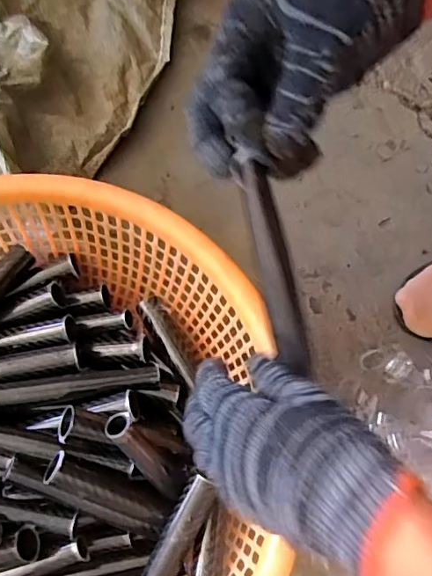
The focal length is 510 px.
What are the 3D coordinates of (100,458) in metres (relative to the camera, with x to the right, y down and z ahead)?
(-0.089, 0.132, 0.378)

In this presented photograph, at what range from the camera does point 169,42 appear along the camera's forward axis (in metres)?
0.586

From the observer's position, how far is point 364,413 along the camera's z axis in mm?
474

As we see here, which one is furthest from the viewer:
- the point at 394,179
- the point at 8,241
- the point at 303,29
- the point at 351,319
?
the point at 394,179

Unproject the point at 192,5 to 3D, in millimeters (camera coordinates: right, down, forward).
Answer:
(-30, -334, 622)

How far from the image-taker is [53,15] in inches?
22.87

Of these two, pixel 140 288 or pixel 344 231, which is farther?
pixel 344 231

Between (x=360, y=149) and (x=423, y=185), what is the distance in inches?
3.06

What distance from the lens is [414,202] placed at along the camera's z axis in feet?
1.826

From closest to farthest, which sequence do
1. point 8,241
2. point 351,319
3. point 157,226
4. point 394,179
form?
point 157,226
point 8,241
point 351,319
point 394,179

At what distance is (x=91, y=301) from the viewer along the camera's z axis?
1.478 feet

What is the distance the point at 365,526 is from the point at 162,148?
0.442 meters

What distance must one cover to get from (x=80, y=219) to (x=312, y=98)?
0.768ft

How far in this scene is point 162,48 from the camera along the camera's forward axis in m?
0.583

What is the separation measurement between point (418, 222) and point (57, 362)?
0.390 metres

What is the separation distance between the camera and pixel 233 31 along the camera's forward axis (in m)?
0.268

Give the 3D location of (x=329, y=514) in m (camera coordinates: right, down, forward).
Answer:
(0.051, 0.104, 0.230)

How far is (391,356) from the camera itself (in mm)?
493

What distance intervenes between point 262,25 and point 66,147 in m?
0.314

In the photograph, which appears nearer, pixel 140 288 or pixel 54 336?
pixel 54 336

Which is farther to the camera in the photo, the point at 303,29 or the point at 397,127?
the point at 397,127

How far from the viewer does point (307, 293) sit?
1.698ft

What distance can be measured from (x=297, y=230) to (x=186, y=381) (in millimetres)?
204
